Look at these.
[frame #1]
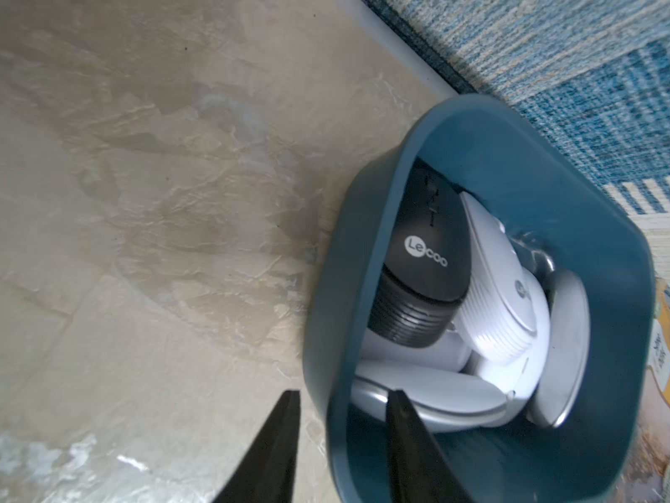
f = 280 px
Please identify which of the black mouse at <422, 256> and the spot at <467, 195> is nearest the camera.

the black mouse at <422, 256>

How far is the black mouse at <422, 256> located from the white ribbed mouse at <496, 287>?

0.048 meters

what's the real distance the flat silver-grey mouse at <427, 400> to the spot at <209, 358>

0.101 meters

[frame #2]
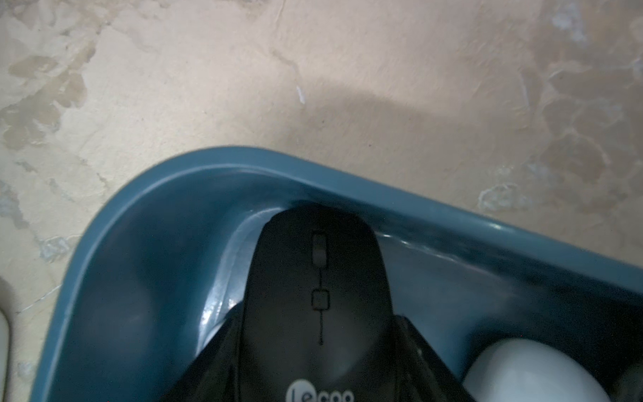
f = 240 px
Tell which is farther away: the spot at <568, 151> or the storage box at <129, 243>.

the spot at <568, 151>

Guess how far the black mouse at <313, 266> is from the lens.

0.084 meters

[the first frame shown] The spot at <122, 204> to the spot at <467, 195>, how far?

0.167 meters

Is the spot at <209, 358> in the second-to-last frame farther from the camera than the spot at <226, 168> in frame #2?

yes

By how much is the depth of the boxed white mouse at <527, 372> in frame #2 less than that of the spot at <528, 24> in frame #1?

0.045 meters

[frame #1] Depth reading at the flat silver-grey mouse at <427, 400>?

0.128 meters

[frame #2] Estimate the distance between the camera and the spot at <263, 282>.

0.082 meters

